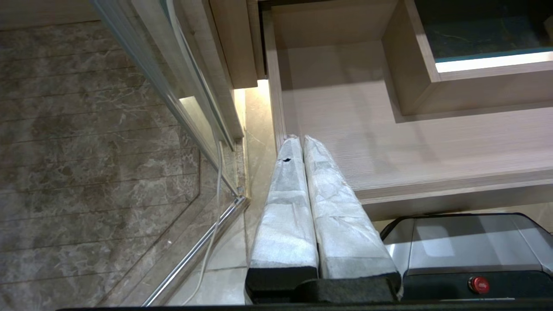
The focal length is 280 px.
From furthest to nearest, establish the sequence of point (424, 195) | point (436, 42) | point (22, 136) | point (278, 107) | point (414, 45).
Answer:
point (22, 136), point (436, 42), point (414, 45), point (278, 107), point (424, 195)

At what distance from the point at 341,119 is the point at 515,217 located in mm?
349

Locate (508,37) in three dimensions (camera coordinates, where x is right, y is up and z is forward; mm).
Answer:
(539, 281, 605)

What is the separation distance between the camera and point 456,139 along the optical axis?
20.36 inches

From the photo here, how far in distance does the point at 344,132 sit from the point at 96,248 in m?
0.60

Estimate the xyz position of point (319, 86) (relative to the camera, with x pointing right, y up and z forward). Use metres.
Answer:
(0.100, 0.154, 0.556)

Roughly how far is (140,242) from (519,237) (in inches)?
29.33

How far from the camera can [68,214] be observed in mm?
655

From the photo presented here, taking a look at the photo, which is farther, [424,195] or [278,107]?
[278,107]

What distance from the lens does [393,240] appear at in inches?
18.60

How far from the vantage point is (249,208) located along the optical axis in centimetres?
71.6

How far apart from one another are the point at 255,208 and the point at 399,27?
50.8 centimetres

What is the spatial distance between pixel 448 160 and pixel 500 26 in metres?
0.39

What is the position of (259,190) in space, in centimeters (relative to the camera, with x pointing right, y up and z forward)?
(-2.7, -7.5, 73.3)

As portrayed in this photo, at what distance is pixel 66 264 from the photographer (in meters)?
0.61

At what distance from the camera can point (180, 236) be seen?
646 mm

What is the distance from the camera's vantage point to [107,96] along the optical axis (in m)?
0.77

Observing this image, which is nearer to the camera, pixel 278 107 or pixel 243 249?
pixel 278 107

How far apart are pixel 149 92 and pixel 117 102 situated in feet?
0.30

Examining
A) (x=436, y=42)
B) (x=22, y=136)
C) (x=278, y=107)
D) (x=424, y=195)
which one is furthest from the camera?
(x=22, y=136)

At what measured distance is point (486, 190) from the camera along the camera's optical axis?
30.9 cm

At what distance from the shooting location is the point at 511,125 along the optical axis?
1.724 feet

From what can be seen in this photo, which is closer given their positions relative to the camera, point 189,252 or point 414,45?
point 414,45
